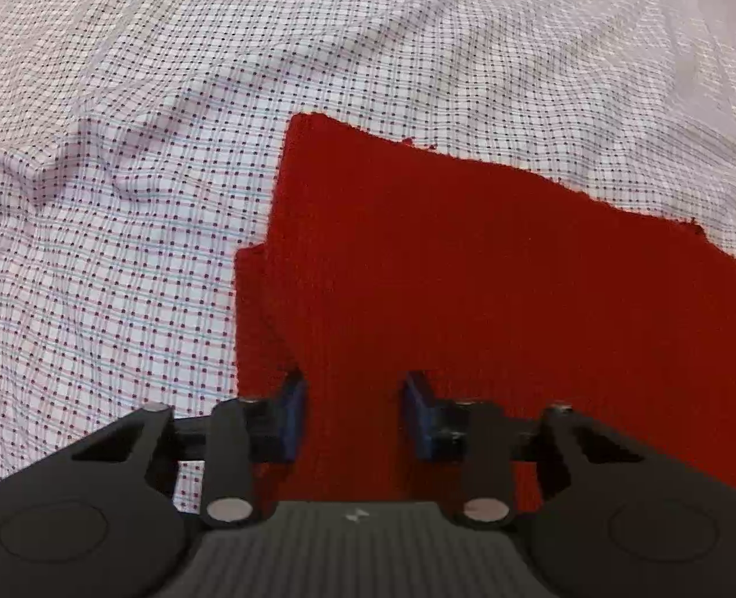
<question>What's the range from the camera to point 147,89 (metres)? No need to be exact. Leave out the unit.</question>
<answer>0.21</answer>
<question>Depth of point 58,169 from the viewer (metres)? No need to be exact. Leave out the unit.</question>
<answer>0.19</answer>
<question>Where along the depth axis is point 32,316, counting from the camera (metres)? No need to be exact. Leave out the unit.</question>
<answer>0.18</answer>
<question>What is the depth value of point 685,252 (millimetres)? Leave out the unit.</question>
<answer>200</answer>
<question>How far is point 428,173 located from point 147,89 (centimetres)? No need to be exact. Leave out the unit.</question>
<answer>17</answer>
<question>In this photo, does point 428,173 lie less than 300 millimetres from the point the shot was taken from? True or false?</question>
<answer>true</answer>
